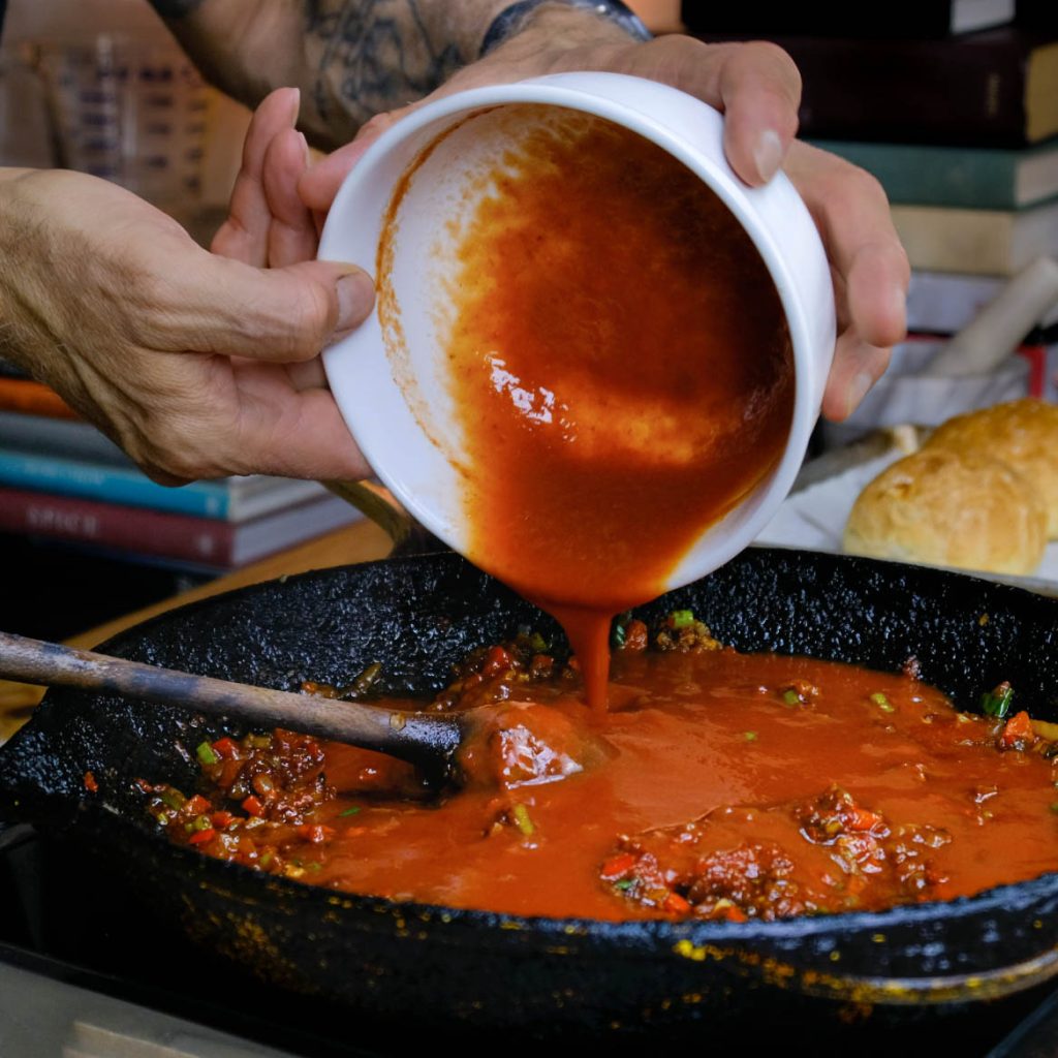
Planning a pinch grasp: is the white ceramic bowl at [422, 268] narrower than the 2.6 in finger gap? Nope
